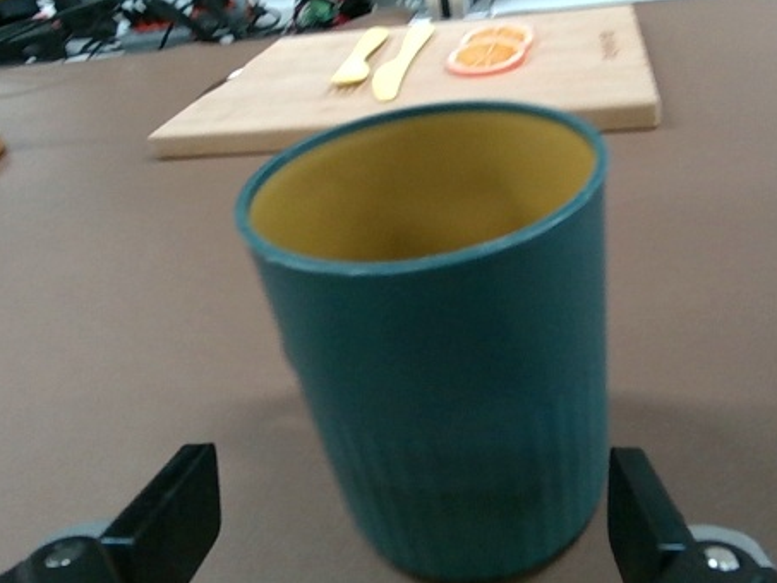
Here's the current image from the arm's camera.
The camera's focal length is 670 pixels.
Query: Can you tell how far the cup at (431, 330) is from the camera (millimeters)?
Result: About 120 millimeters.
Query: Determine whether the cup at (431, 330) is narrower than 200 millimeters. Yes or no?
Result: Yes.
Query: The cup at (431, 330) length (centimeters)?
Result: About 11.6 centimeters.
